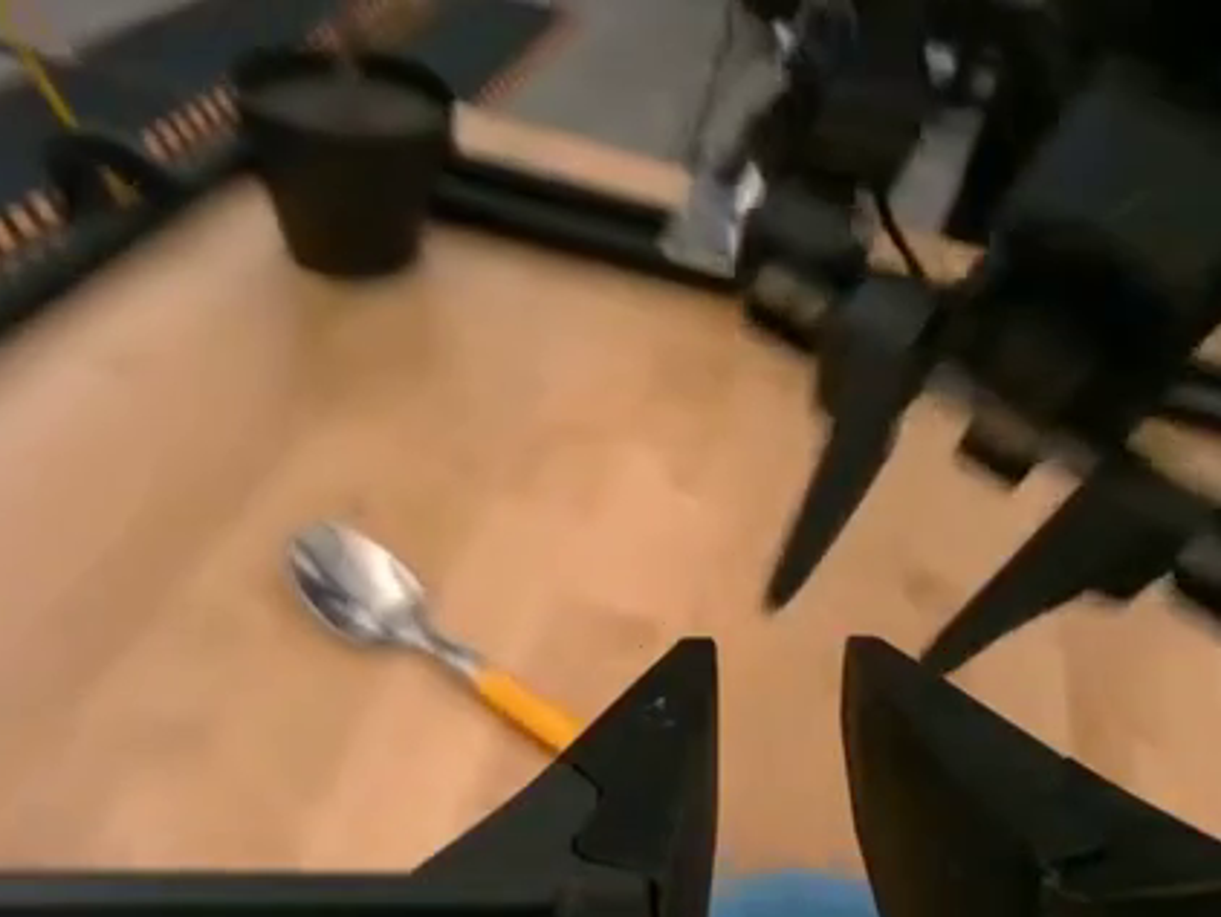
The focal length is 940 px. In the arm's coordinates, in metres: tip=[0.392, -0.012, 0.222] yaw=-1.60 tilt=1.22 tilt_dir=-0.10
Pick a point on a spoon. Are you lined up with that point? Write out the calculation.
Spoon: pixel (363, 594)
Going straight down, the gripper lands: below the image
Offset right in the image ≈ -0.106 m
Offset up in the image ≈ 0.191 m
Image right, in the arm's axes = (cos(yaw), sin(yaw)) = (cos(-1.60), sin(-1.60)) = (-0.029, -1.000)
Image up, in the arm's axes = (-sin(yaw), cos(yaw)) = (1.000, -0.029)
Move = offset right · image right + offset up · image up = -0.106 · (-0.029, -1.000) + 0.191 · (1.000, -0.029) = (0.194, 0.100) m
New position = tip + move = (0.392, -0.012) + (0.194, 0.100) = (0.586, 0.088) m
Length of the move = √(0.194² + 0.100²) = 0.218 m
Lined up (within 0.02 m)? 0.218 ≥ 0.02, so no
